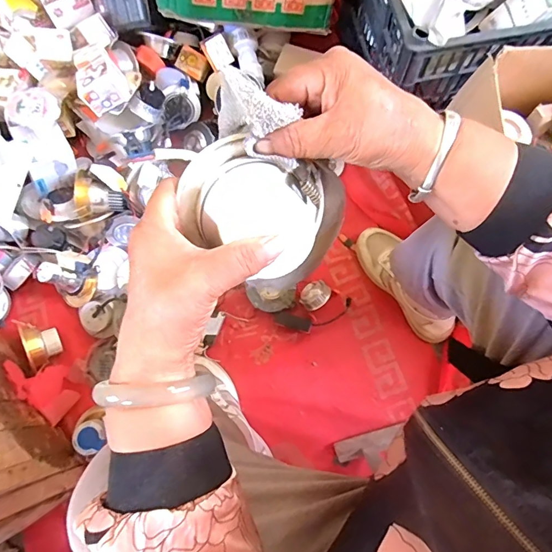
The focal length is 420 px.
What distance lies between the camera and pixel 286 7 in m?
0.768

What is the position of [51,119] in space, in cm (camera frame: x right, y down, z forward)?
(-40.0, -28.0, 76.0)

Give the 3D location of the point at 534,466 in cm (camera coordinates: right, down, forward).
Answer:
(13.4, 9.8, 21.5)

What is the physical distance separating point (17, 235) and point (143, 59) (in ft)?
1.381

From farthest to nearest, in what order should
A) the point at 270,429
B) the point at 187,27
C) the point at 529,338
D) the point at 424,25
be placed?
the point at 187,27 → the point at 270,429 → the point at 424,25 → the point at 529,338

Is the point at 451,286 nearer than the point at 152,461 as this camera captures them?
No

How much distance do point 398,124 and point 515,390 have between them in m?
0.184

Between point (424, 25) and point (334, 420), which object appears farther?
point (334, 420)

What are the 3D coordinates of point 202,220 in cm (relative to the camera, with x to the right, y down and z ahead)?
(-4.9, -3.7, 28.2)

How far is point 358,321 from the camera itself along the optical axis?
2.612 ft

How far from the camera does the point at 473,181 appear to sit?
0.269m

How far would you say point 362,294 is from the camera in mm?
814

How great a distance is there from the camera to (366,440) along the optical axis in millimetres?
728

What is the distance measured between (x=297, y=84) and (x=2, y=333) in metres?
0.789

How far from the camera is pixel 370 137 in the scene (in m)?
0.257

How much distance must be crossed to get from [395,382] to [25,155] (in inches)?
30.86

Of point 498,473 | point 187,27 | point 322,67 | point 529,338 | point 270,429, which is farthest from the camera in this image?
point 187,27

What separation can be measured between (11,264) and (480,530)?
2.816 feet

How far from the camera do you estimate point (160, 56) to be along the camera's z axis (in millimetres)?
860

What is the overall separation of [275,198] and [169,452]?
16.9cm

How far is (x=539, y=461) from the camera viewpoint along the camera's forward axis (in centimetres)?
21.5

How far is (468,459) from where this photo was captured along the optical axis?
0.238 meters
